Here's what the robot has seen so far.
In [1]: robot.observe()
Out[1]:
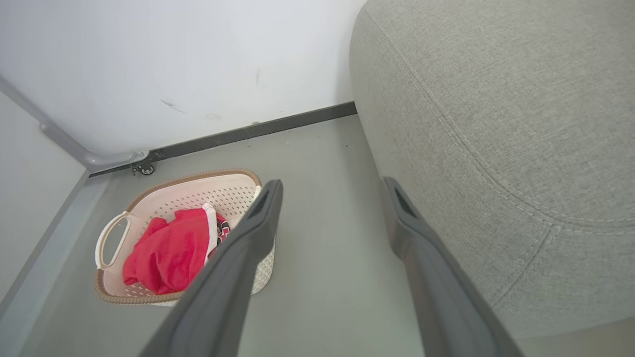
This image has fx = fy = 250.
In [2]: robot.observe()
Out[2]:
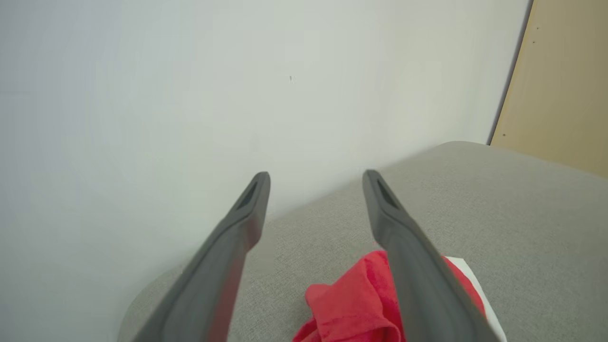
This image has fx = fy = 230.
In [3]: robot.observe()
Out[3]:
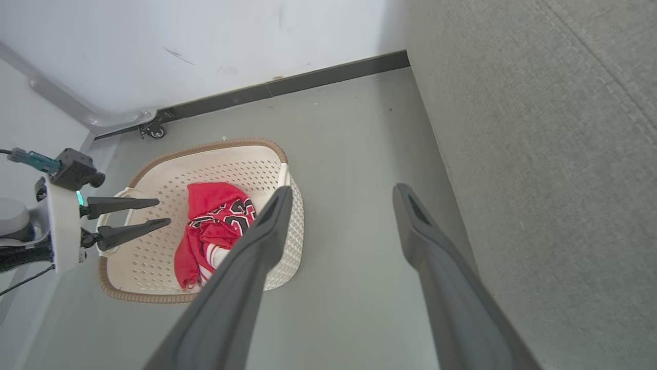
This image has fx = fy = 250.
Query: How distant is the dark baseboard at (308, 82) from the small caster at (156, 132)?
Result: That's roughly 43 centimetres.
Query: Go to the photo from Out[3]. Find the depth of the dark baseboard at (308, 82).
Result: Maybe 63 centimetres.
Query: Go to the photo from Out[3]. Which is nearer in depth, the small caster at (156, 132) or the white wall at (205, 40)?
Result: The white wall is nearer the lens.
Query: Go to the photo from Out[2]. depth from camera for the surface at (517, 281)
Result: About 25 centimetres from the camera.
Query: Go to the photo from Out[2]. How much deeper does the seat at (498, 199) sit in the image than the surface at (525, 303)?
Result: The gap is 14 centimetres.
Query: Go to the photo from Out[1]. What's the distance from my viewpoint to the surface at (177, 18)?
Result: About 50 centimetres from the camera.
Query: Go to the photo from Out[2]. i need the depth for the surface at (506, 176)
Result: Around 43 centimetres.
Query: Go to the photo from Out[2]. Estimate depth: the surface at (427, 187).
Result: 39 centimetres or so.
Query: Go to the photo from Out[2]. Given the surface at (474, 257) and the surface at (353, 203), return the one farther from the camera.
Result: The surface at (353, 203).
